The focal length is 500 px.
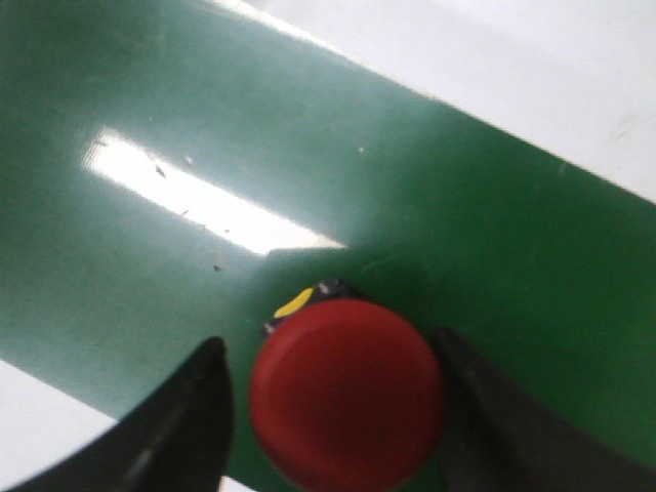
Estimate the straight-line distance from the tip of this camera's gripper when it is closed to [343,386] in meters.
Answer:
0.019

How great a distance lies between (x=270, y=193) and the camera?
0.173 metres

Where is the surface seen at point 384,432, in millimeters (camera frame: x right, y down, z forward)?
(11, 37, 96)

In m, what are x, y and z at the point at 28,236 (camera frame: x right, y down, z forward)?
(-0.099, 0.001, 0.171)

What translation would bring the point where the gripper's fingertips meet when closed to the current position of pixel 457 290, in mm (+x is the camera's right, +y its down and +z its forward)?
(42, -13, 55)

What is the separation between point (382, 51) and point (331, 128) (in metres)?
0.099

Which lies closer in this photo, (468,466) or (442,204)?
(468,466)

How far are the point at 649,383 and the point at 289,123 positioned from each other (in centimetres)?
15.0

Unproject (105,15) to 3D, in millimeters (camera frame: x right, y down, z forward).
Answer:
(-76, -76, 177)

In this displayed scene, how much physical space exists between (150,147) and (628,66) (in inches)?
9.12

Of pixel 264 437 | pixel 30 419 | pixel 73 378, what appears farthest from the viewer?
pixel 30 419

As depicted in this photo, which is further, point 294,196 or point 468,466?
point 294,196

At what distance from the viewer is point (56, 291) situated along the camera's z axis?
0.556 ft

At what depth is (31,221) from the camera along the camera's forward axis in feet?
0.561

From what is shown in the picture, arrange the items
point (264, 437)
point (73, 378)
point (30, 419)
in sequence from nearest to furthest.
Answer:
point (264, 437) < point (73, 378) < point (30, 419)

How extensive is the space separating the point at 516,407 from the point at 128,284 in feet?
0.432

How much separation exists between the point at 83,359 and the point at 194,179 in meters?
0.069

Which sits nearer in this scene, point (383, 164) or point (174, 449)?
point (174, 449)

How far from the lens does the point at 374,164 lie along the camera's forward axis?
17.4cm

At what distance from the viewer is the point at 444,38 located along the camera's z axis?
9.97 inches

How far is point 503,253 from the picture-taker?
6.79 inches

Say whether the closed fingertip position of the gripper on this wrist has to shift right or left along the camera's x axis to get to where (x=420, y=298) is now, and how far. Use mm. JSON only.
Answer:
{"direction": "right", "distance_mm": 29}

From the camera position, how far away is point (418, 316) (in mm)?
171

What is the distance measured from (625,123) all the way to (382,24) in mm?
129

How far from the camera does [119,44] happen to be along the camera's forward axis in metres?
0.176

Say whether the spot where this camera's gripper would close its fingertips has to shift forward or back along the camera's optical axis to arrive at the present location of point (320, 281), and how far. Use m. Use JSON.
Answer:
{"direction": "forward", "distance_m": 0.054}

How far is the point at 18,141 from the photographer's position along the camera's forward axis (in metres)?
0.173
